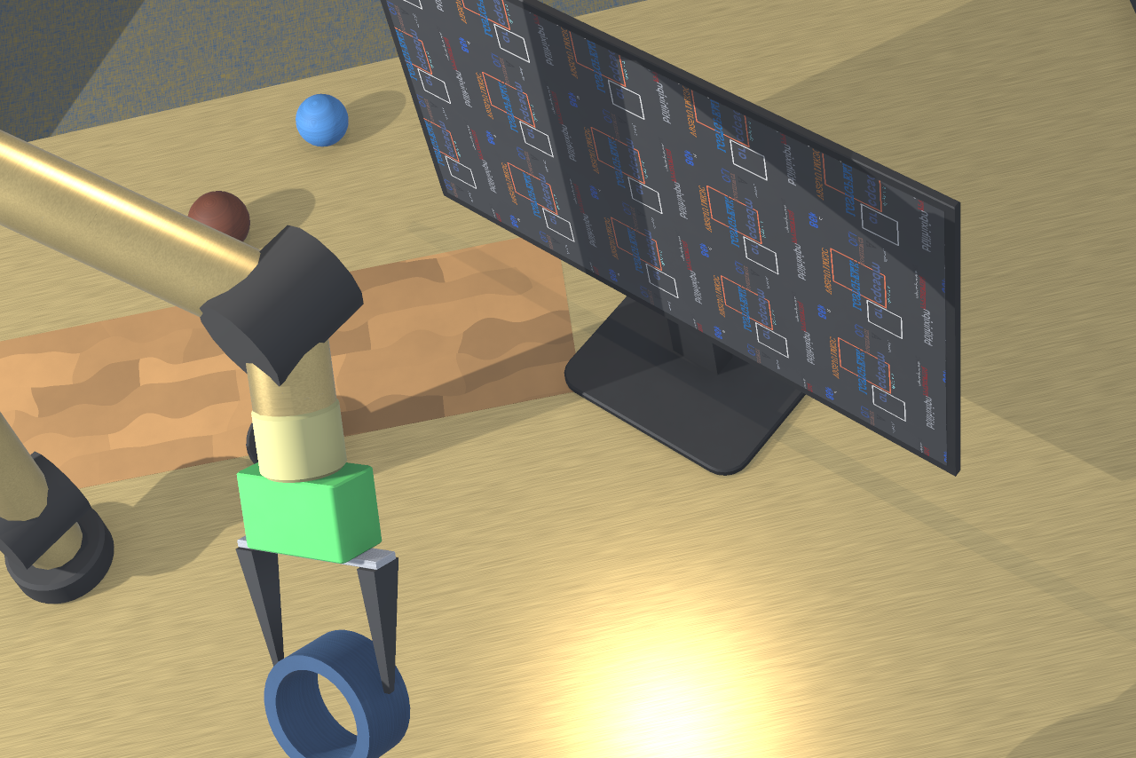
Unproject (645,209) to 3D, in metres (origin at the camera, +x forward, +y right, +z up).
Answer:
(1.835, 0.070, 0.152)

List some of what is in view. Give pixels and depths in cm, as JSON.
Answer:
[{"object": "ball", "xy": [321, 120], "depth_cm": 223.8}, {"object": "monitor", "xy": [696, 233], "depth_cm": 180.7}]

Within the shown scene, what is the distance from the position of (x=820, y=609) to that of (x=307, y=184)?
77.5cm

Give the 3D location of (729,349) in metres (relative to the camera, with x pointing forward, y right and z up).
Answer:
(1.933, 0.153, 0.028)

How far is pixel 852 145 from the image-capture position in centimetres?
216.6

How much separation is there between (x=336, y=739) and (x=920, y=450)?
61.0cm

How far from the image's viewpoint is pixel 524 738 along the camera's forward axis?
1839mm

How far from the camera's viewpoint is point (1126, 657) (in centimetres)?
179.2

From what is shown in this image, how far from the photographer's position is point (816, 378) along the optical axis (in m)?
1.86

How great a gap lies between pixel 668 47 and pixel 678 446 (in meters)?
0.54

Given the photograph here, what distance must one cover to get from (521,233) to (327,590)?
0.40 metres

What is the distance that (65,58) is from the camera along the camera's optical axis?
3770mm

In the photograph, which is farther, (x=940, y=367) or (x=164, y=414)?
(x=164, y=414)

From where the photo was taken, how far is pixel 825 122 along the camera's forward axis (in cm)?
218.9

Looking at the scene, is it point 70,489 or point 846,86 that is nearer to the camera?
point 70,489

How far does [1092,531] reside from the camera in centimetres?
186.7

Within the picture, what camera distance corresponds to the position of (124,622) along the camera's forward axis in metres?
1.97

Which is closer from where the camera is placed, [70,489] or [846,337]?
[846,337]
